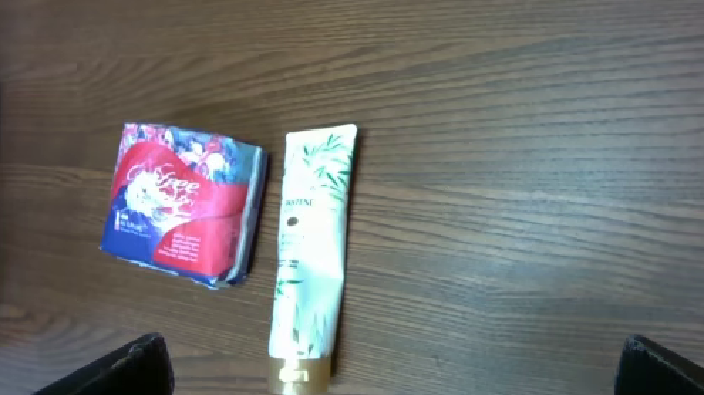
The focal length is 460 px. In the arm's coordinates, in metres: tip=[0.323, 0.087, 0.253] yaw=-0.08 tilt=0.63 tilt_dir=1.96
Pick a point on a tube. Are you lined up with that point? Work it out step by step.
Tube: pixel (320, 148)
Where the gripper would land if lowered straight down: (503, 281)
Error right in the image ≈ -0.144 m
Error up in the image ≈ 0.105 m
Image right, in the arm's axes = (cos(yaw), sin(yaw)) = (cos(-0.08), sin(-0.08)) = (0.997, -0.080)
Image up, in the arm's axes = (-sin(yaw), cos(yaw)) = (0.080, 0.997)
Move = error right × image right + error up × image up = -0.144 × (0.997, -0.080) + 0.105 × (0.080, 0.997) = (-0.135, 0.116) m
New position = tip + move = (0.323, 0.087) + (-0.135, 0.116) = (0.188, 0.203) m
Distance to move = √((-0.135)² + 0.116²) = 0.178 m
Lined up (within 0.02 m)? 0.178 ≥ 0.02, so no
